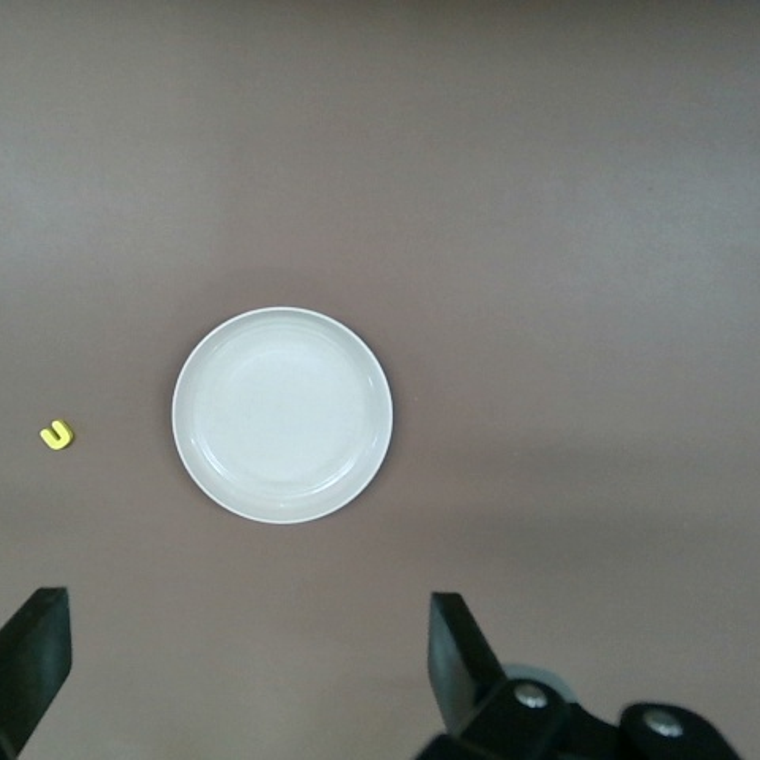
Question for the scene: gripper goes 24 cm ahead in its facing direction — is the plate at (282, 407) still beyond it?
Yes
